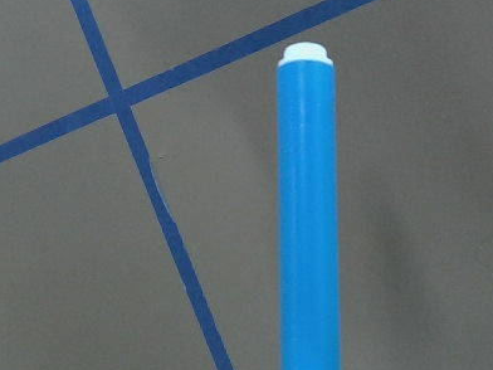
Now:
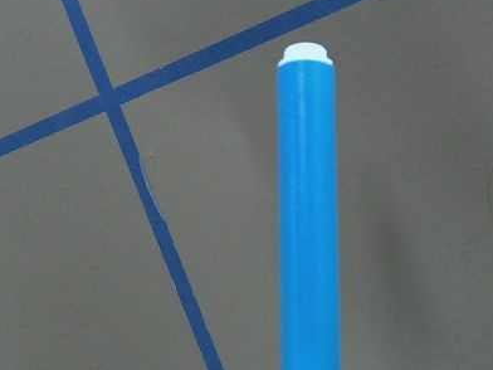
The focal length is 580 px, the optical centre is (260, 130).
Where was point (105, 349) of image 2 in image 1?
[115, 349]
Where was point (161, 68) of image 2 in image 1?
[171, 69]
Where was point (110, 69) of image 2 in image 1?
[119, 71]
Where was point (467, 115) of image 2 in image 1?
[479, 115]
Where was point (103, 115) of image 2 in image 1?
[113, 116]
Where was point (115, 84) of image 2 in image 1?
[125, 86]
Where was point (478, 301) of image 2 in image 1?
[490, 302]
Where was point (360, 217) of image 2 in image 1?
[371, 217]
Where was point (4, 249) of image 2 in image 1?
[14, 250]
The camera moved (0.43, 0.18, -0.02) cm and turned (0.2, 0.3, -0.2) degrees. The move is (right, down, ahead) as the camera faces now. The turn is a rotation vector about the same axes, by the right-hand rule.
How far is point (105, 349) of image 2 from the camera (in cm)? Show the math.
Same point in image 1: (115, 349)
Lens distortion: small
Corrected for the turn = (115, 349) rotated by (-0.2, -0.3, 0.2) degrees = (111, 351)
Shift in x = 111 - 105 = 6 px, too small to triangulate
Depth by eye ~ 35.4 cm
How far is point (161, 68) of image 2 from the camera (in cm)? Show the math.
Same point in image 1: (171, 69)
Lens distortion: small
Corrected for the turn = (171, 69) rotated by (-0.2, -0.3, 0.2) degrees = (168, 71)
Shift in x = 168 - 161 = 7 px, too small to triangulate
Depth by eye ~ 31.9 cm
